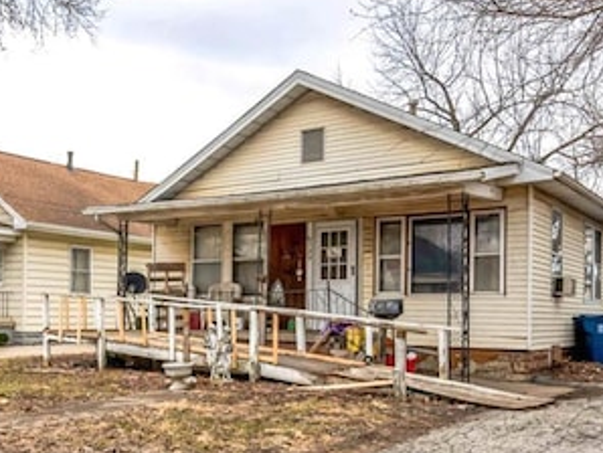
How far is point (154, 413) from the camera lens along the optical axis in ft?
25.3

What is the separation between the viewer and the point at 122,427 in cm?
697

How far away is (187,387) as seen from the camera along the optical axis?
958cm

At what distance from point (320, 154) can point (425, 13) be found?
7.35m

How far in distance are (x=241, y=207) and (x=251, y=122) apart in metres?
2.02

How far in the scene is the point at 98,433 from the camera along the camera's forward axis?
671 centimetres

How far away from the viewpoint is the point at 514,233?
37.6ft

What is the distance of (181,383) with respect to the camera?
31.9ft

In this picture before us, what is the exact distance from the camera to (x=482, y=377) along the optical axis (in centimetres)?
1083

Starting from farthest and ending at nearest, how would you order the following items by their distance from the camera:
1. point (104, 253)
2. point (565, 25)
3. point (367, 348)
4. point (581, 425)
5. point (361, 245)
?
point (104, 253), point (361, 245), point (367, 348), point (581, 425), point (565, 25)

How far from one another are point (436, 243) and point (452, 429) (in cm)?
547

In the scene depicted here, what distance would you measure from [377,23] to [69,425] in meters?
4.70

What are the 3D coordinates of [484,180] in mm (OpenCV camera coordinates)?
(2611, -644, 10369)

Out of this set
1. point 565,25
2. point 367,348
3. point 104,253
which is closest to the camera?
point 565,25

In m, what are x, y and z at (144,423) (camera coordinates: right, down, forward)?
(-1.51, 1.92, 7.17)

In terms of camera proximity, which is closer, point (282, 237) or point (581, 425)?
point (581, 425)

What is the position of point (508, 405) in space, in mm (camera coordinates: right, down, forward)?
(2387, 2059, 8344)

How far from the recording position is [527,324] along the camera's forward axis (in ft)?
36.9

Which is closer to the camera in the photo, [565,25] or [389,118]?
[565,25]

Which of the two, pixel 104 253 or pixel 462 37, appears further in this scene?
pixel 104 253

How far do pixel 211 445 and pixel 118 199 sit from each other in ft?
62.1

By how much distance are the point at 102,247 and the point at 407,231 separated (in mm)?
11871

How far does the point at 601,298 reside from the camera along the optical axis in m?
16.0
